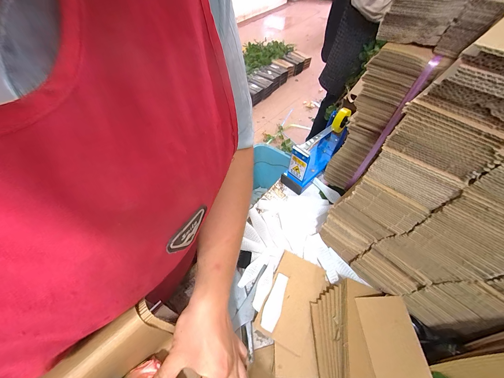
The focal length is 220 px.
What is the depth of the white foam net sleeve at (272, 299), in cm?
35.1
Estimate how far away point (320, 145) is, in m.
0.465
